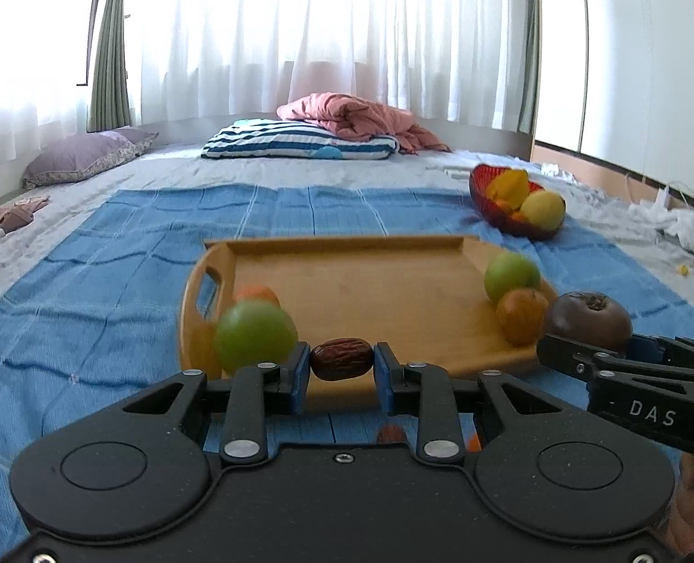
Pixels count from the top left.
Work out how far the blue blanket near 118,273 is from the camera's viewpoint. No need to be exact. 35 centimetres.
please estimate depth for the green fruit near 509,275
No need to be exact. 31 centimetres.
